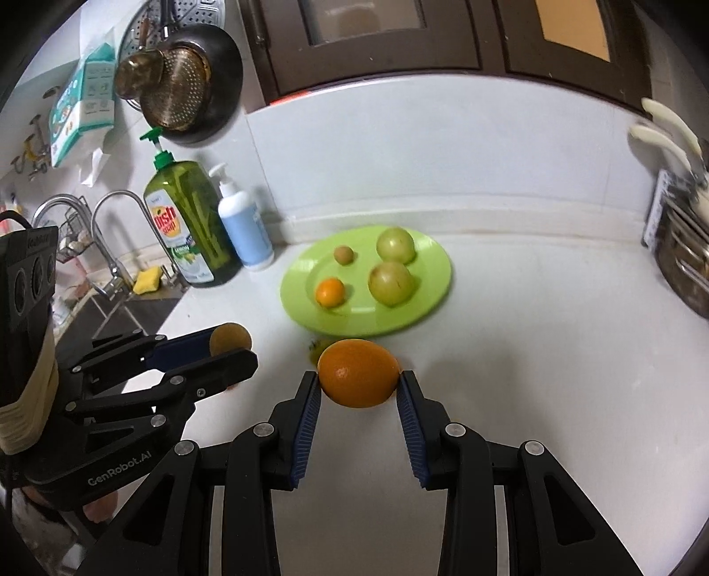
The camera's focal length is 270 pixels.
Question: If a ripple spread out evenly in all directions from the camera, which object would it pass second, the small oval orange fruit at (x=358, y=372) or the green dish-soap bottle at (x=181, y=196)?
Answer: the green dish-soap bottle

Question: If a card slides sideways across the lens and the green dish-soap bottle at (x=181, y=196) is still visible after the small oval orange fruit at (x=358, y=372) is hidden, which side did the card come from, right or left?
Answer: right

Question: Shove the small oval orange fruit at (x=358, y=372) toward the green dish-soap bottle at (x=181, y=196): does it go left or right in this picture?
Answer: left

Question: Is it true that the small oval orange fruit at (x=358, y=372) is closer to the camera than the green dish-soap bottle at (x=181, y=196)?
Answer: yes

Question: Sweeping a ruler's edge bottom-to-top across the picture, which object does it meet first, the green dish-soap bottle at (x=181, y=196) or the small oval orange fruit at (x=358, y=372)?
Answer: the small oval orange fruit

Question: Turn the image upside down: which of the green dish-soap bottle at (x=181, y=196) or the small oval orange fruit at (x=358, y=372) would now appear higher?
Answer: the small oval orange fruit

